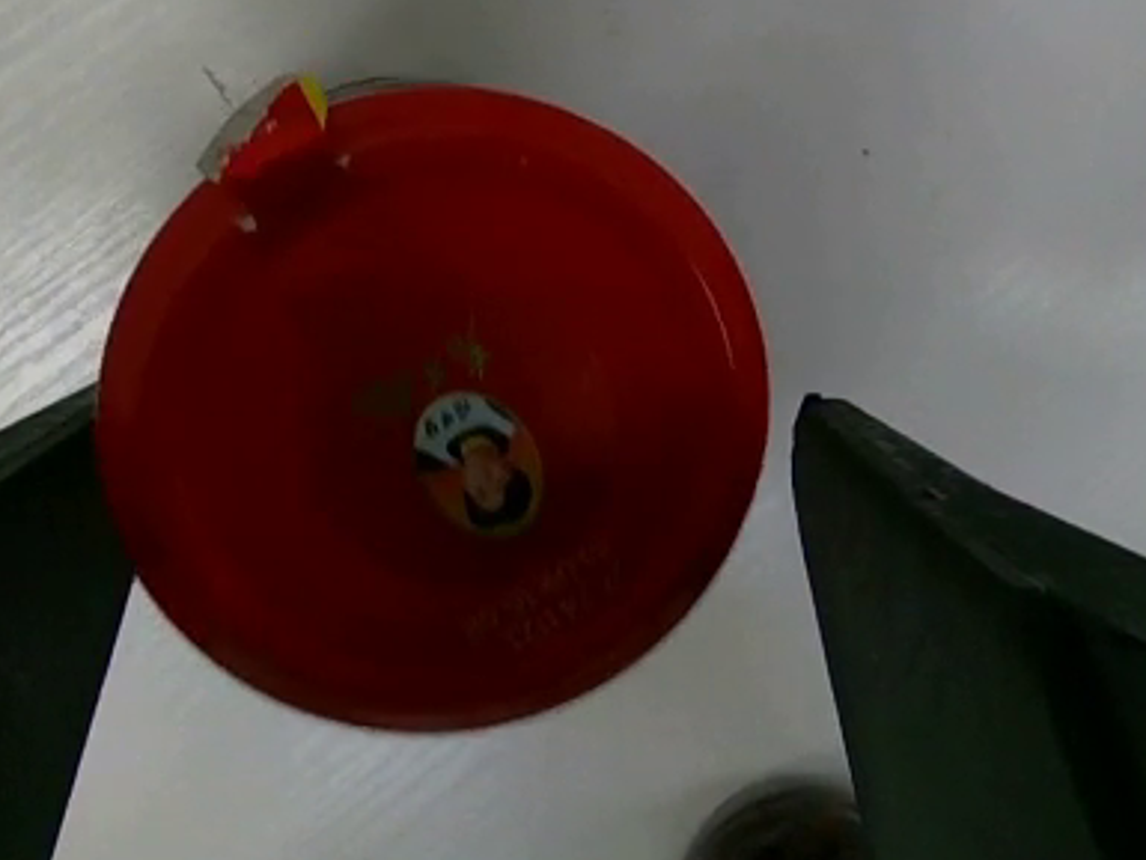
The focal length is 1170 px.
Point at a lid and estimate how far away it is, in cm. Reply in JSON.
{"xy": [436, 415], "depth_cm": 11.8}
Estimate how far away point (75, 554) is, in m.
0.123
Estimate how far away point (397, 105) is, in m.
0.113
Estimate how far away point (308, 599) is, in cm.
11.7
